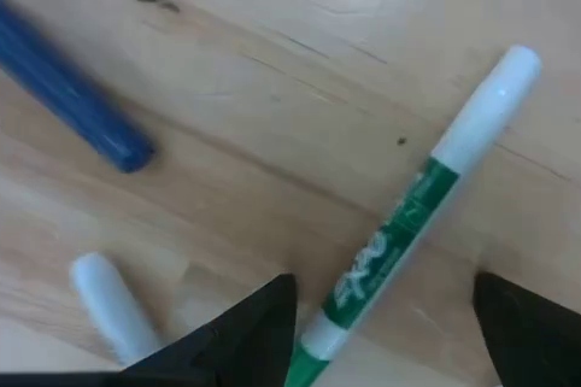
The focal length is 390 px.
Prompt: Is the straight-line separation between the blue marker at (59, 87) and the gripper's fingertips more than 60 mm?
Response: yes

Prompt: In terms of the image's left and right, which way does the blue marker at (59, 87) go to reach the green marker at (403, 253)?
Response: right

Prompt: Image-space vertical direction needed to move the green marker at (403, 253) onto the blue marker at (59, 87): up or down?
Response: up

